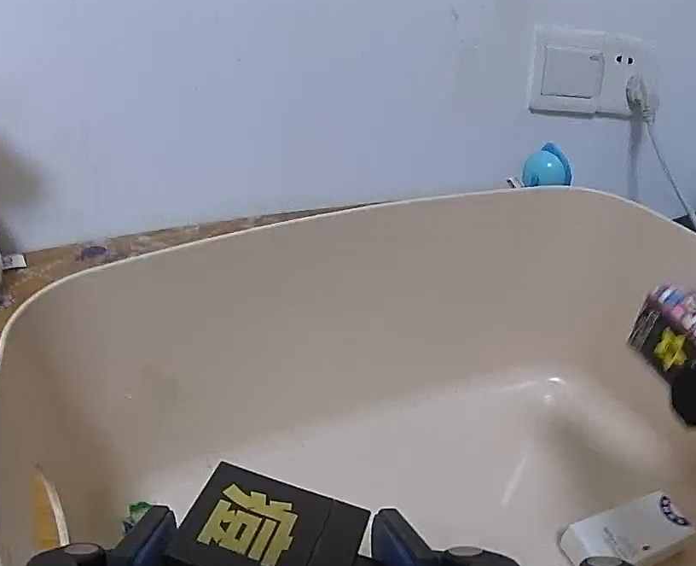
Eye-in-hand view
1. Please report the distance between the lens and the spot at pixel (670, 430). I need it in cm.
29.4
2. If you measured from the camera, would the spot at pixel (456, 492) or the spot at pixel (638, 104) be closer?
spot at pixel (456, 492)
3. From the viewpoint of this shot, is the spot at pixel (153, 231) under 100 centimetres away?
Yes
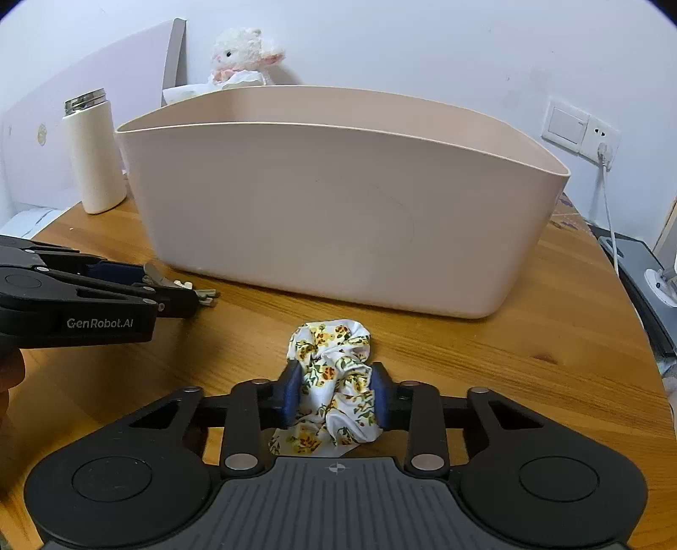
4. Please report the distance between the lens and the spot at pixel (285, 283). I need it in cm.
19.8
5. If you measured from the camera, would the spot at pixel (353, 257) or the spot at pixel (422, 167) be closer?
spot at pixel (422, 167)
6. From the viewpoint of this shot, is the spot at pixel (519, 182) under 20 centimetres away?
Yes
